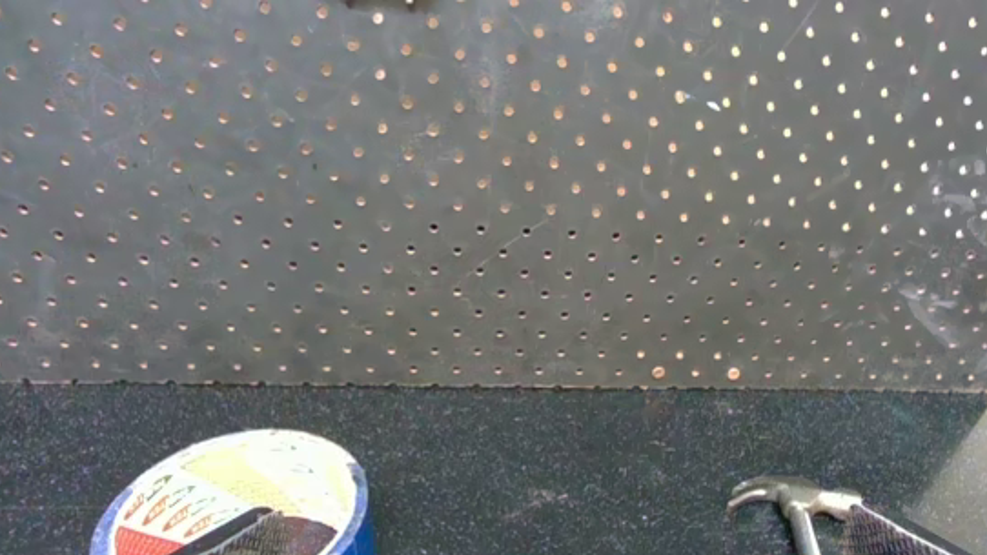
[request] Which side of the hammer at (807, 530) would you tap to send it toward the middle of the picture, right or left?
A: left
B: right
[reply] B
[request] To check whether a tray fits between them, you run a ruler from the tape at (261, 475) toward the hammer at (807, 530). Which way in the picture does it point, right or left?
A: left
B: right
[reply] B
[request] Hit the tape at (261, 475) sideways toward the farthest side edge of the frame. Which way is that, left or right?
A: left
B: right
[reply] B
